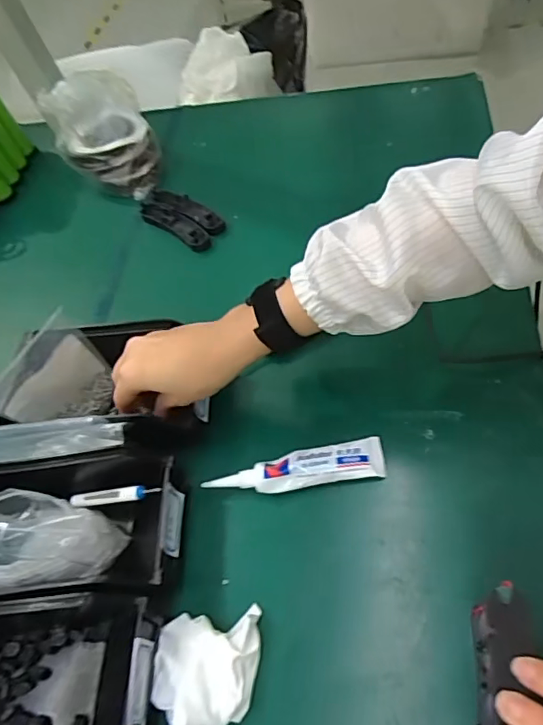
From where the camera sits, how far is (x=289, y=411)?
48.3cm

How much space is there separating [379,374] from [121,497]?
0.247m

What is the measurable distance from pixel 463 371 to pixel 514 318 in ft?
0.227

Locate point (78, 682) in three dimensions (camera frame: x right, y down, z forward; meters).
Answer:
(-0.139, 0.236, 0.409)

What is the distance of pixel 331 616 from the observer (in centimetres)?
38.3

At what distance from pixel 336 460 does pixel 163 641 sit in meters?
0.184

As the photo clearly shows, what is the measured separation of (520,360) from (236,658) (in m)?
0.337

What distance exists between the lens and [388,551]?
15.69 inches

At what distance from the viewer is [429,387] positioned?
0.465m

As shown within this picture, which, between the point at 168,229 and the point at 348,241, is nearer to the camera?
the point at 348,241

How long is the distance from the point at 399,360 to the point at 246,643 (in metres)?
0.265

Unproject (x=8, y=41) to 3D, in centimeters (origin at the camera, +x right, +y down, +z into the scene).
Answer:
(-34.1, -42.7, 73.8)

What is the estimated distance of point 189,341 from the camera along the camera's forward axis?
428mm

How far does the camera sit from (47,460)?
0.445 metres

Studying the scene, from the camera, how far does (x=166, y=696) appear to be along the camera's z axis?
0.371 meters

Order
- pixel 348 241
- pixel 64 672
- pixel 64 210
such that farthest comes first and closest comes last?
1. pixel 64 210
2. pixel 64 672
3. pixel 348 241

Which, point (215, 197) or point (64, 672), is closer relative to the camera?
point (64, 672)

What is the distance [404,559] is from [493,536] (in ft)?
0.239

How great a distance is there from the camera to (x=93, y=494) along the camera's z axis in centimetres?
46.2

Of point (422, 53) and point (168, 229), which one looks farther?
point (422, 53)

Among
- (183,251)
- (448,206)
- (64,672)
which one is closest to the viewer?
(448,206)

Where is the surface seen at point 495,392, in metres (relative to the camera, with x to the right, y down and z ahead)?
(0.205, 0.027, 0.448)

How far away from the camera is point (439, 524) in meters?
0.404
